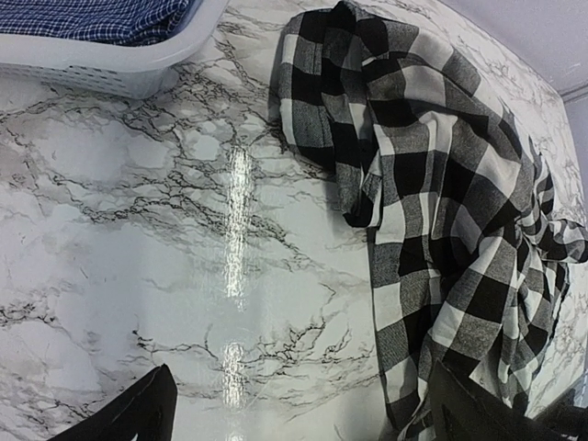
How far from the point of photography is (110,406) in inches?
2.48

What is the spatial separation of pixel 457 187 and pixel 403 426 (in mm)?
239

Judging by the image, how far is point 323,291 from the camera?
24.6cm

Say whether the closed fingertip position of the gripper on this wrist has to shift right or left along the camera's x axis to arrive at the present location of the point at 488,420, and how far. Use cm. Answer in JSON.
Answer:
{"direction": "right", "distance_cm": 4.5}

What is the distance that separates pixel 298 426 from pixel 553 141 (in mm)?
678

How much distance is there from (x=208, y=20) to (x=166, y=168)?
11.7cm

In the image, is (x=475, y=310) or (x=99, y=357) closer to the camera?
(x=99, y=357)

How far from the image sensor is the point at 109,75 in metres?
0.15

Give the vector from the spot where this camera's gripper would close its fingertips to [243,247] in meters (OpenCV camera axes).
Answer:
(-0.043, -0.038, 0.134)

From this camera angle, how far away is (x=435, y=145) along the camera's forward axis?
250mm

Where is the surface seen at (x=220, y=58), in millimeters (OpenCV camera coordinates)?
(-69, -147, 238)

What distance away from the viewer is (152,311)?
19.7 cm

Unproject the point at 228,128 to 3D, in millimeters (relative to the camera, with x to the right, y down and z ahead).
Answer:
(-57, -78, 233)

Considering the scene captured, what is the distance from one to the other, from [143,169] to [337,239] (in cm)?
16.3

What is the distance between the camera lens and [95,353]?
0.577 feet

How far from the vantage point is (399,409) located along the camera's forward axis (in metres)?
0.25

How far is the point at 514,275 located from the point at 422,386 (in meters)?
0.14

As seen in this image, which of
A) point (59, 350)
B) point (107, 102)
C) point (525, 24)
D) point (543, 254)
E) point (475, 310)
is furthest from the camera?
point (525, 24)

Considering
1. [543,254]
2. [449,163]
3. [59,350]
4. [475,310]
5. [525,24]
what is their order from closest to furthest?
[59,350]
[475,310]
[449,163]
[543,254]
[525,24]

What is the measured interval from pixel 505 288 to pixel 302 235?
18.8 centimetres

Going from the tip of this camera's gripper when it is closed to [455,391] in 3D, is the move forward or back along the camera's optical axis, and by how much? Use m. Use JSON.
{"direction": "back", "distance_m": 0.019}

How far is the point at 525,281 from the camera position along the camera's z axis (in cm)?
33.1

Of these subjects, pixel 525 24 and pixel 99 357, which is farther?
pixel 525 24

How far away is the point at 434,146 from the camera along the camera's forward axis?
25.0 cm

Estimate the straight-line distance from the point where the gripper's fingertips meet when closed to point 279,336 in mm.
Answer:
140

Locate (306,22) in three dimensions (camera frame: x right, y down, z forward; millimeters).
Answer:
(6, -192, 249)

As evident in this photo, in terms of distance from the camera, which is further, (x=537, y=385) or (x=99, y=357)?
(x=537, y=385)
